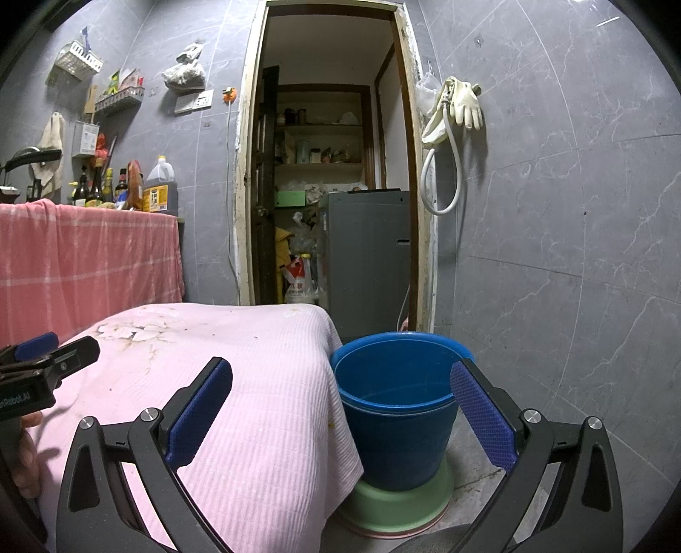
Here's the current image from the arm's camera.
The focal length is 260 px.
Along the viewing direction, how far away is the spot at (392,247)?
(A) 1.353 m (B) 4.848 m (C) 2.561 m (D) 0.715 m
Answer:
(A)
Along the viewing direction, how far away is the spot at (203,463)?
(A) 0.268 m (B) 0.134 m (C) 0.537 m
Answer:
(B)
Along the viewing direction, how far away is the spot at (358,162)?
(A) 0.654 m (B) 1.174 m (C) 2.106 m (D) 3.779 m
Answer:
(C)
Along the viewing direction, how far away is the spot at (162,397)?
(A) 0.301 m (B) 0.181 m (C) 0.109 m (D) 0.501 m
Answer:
(B)
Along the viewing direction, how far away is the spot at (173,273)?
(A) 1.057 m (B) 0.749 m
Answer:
(B)
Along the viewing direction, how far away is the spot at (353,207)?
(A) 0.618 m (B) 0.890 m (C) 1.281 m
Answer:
(C)
